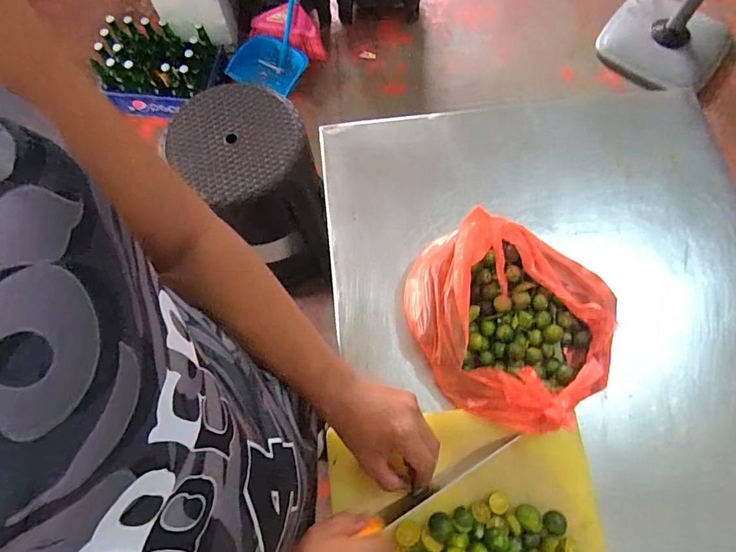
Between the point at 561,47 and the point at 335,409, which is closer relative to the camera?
the point at 335,409

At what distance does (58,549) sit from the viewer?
0.539 ft

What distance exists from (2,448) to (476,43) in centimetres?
190.5

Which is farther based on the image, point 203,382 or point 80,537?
point 203,382

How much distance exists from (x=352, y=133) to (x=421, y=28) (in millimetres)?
1288

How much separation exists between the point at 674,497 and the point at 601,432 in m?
0.100

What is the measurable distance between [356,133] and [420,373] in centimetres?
39.2

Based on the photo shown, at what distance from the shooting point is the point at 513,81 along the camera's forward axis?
1711 millimetres

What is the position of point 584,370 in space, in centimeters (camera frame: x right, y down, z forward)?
(25.0, 10.9, 52.0)

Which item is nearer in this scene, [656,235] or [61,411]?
[61,411]

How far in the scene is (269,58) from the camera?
175.0 cm

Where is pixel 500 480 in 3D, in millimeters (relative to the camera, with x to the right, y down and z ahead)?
(159, 246, 540)

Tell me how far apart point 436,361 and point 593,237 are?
0.964 feet

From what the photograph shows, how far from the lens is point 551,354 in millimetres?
573

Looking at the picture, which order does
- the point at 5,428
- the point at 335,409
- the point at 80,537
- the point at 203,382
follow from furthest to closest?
the point at 335,409 → the point at 203,382 → the point at 80,537 → the point at 5,428

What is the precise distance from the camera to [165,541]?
213 mm

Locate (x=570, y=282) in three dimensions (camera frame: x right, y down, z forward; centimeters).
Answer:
(25.7, 0.9, 57.3)

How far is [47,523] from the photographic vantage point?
0.156 metres

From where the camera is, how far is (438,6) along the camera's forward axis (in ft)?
6.092

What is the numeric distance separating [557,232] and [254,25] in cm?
154.5

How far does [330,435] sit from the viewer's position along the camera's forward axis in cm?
54.5

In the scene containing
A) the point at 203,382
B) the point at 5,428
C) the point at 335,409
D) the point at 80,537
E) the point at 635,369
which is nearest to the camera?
the point at 5,428

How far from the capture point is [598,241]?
63.4cm
